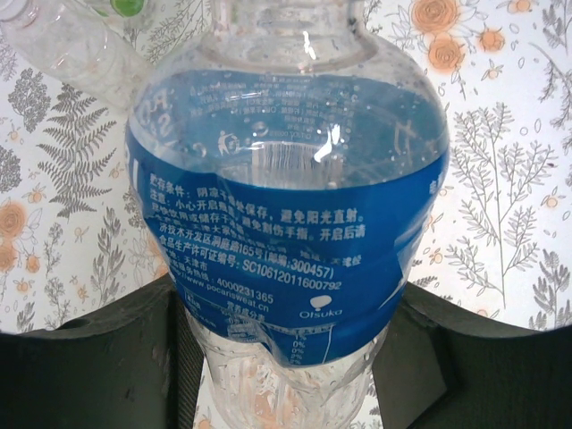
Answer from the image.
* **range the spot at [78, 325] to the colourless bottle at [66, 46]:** 26.7 cm
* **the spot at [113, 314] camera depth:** 8.3 cm
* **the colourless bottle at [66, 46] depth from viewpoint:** 26.0 cm
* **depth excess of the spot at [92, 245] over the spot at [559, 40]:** 7.5 cm
